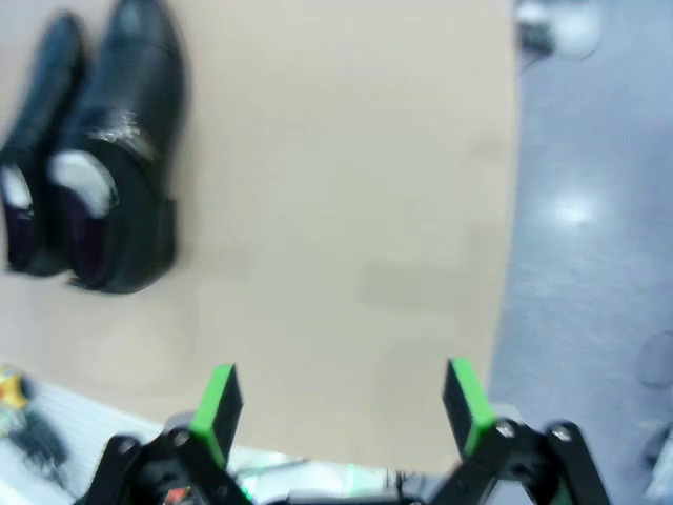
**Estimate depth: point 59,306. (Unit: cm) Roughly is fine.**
36 centimeters

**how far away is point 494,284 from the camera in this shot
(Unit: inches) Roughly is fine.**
11 inches

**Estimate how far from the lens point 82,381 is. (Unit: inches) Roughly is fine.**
15 inches

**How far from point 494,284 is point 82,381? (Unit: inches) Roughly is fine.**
19 inches

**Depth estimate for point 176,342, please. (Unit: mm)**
345 millimeters

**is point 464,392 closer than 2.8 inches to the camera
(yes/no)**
no

